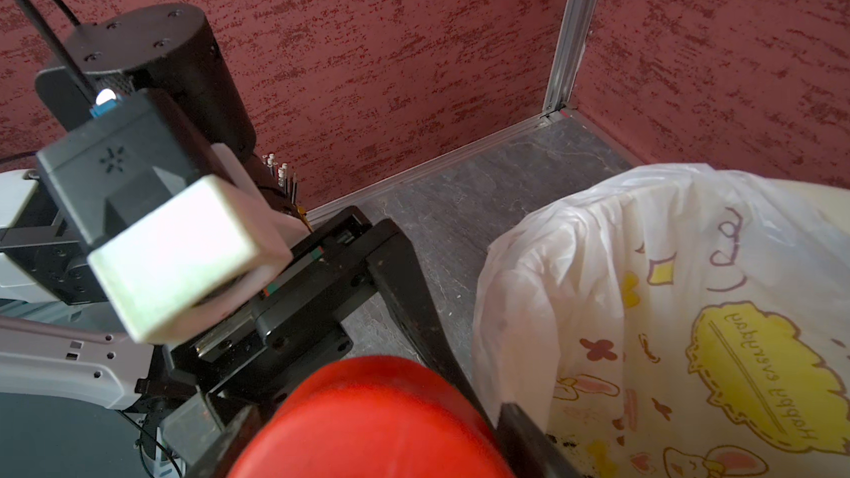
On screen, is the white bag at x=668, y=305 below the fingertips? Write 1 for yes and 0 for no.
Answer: 0
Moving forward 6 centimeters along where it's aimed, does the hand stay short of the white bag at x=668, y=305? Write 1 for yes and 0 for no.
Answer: 1
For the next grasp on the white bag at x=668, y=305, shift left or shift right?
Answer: Right
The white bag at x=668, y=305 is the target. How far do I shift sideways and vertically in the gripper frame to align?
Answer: 19.1 centimeters to the right, 4.7 centimeters down
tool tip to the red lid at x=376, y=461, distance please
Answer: Approximately 3.7 centimeters
